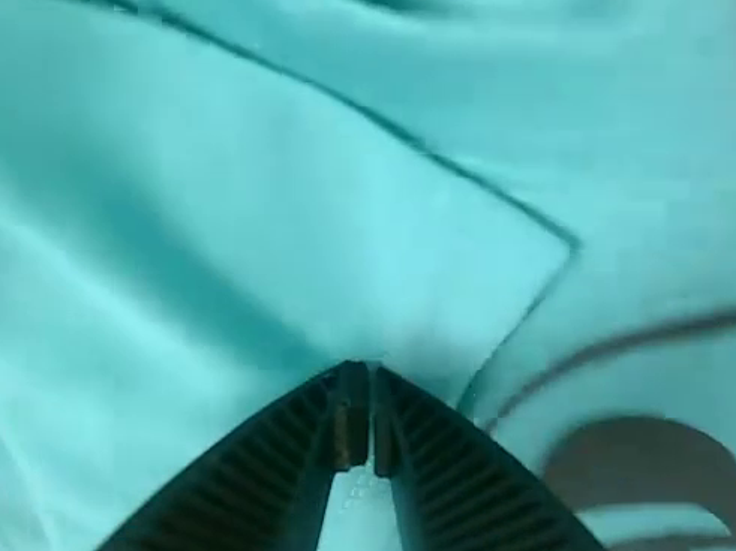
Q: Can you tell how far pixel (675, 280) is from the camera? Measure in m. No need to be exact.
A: 0.11 m.
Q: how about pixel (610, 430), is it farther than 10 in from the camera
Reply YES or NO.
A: NO.
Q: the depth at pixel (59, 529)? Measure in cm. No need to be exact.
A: 15 cm.
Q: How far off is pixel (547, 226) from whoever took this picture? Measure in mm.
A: 110 mm.
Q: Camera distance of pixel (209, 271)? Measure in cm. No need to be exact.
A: 13 cm.
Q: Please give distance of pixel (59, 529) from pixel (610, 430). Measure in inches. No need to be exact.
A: 4 in.
